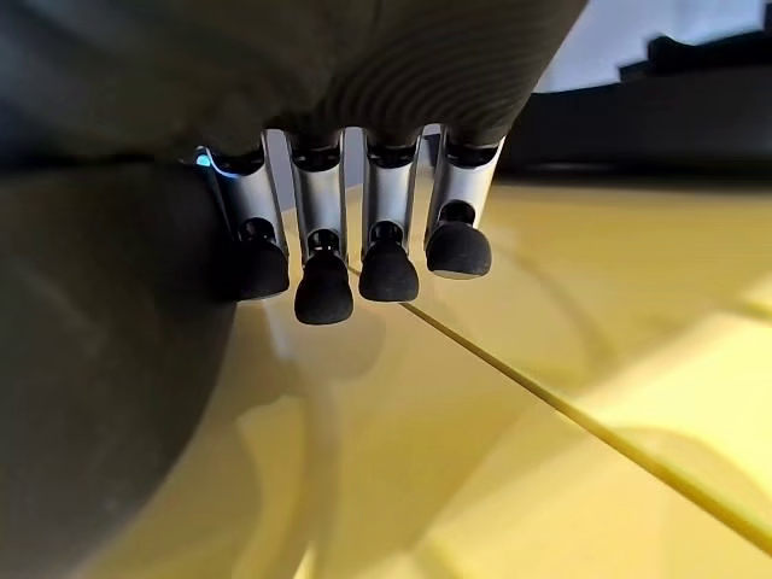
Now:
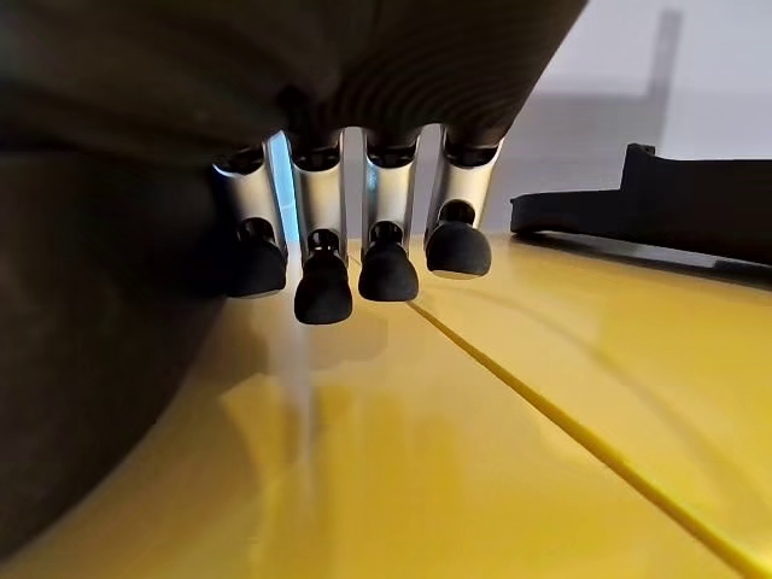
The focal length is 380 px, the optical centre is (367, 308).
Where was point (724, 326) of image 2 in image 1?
[630, 241]
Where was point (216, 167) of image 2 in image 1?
on the gripper
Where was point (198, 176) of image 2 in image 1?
on the gripper
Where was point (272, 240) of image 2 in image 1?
on the gripper
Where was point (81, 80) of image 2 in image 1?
on the gripper
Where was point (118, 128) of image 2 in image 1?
on the gripper
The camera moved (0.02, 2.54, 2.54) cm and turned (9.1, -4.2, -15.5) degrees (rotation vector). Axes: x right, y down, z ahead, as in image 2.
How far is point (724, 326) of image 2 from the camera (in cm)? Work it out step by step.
In image 1: (630, 241)
Lens distortion: small
Without the rotation = (630, 241) rotated by (-9.1, 4.2, 15.5) degrees = (674, 380)
Disparity in y = 380 - 326 = 54 px
Pixels from centre = 380 - 308 = 72 px
Depth = (focal length * move down - pixels from centre * move ahead) / disparity = (380 * 2.54 - 72 * 2.54) / 54 = (965.2 - 182.88) / 54 = 782.32 / 54 = 14.5 cm
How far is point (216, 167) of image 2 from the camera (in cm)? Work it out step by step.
In image 1: it moves with the camera, so can't triangulate
Estimated depth ~ 9.8 cm
